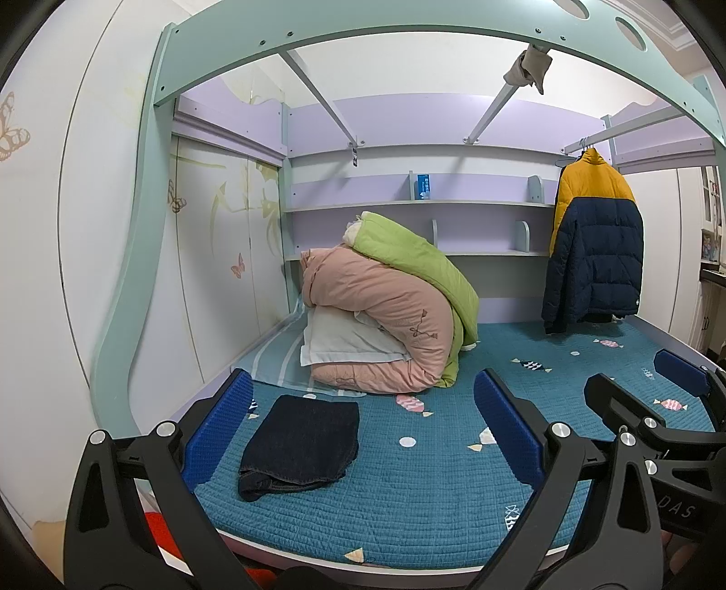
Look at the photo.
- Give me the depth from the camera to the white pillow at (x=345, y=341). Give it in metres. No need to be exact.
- 0.86 metres
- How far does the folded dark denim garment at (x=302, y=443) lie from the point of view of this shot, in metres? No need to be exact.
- 0.57 metres
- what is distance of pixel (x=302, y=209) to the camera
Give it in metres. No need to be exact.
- 1.28 metres
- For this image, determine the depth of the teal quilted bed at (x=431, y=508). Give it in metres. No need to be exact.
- 0.41 metres
